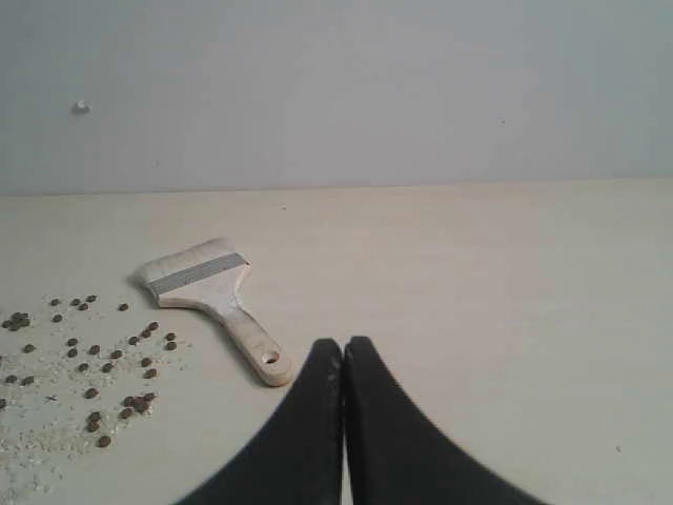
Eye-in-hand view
<question>Depth-wise, which is further back, the surface at (395,160) or the surface at (596,264)? Answer in a sentence.</question>
<answer>The surface at (395,160) is further away.</answer>
<question>Please identify which of the surface at (604,129) and the surface at (157,338) is nearest the camera. Answer in a sentence.</question>
<answer>The surface at (157,338) is closest.</answer>
<question>Checking: how far is the surface at (198,127) from my camera right now, in millimetres? Roughly is fine. Answer in a sentence.</question>
<answer>The depth is 688 millimetres.</answer>
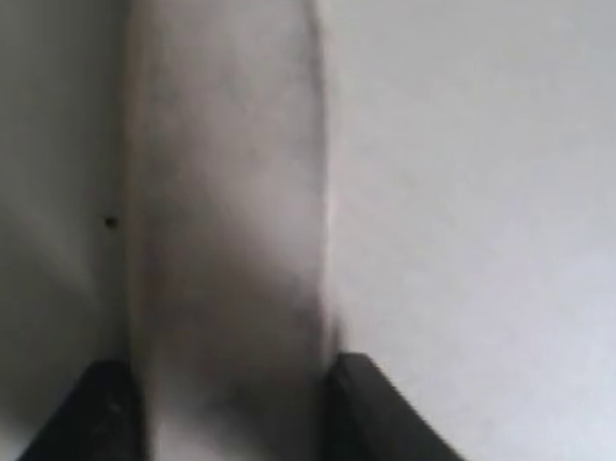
<question>Depth-wise, which is further back, the surface at (323,353) or the surface at (531,431)? Answer in a sentence.</question>
<answer>The surface at (531,431) is further away.</answer>
<question>Please identify which of the surface at (162,128) and the surface at (480,275) is nearest the camera. Answer in a sentence.</question>
<answer>The surface at (162,128) is closest.</answer>
<question>Checking: how far is the surface at (288,339) from my camera right now, in millimetres? Roughly is fine. Answer in a sentence.</question>
<answer>The depth is 107 millimetres.</answer>
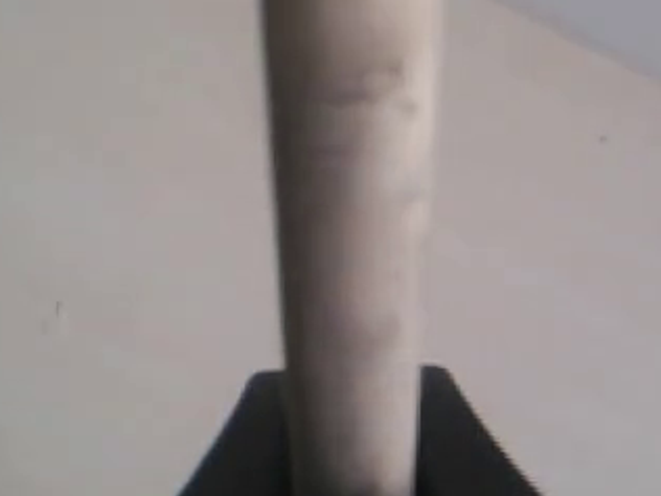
<question>Depth-wise, which is further back, the surface at (457,57) or the surface at (105,354)? Answer in a sentence.</question>
<answer>The surface at (457,57) is further away.</answer>
<question>Please identify which of the surface at (511,55) and the surface at (118,354) is nearest the camera. Answer in a sentence.</question>
<answer>The surface at (118,354) is closest.</answer>
<question>Checking: how far is the surface at (114,365) from my camera right now, in millimetres? Roughly is fine. Answer in a sentence.</question>
<answer>The depth is 380 millimetres.</answer>
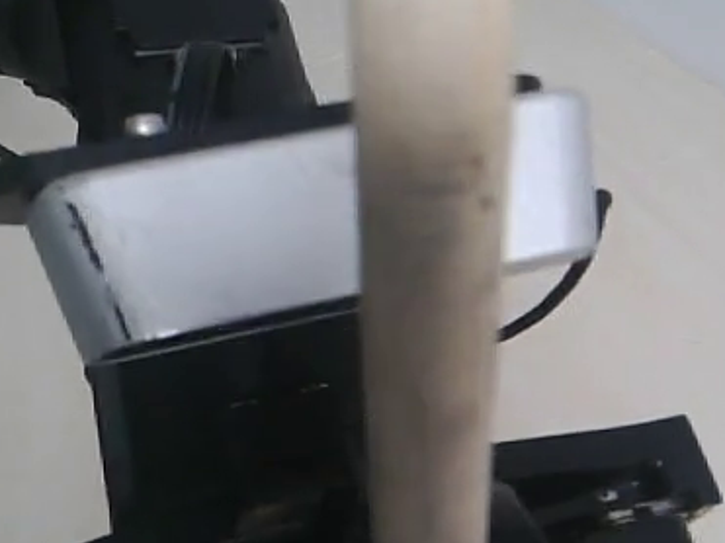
<question>Depth-wise, which is further back, the surface at (182,375) or the surface at (10,36)? Answer in a sentence.</question>
<answer>The surface at (10,36) is further away.</answer>
<question>Please identify which of the surface at (204,366) and the surface at (307,41) is nearest the camera. Answer in a sentence.</question>
<answer>The surface at (204,366) is closest.</answer>
<question>Checking: how far is the surface at (196,375) from my camera right now, in millimetres? Roughly is fine. Answer in a sentence.</question>
<answer>The depth is 150 millimetres.</answer>
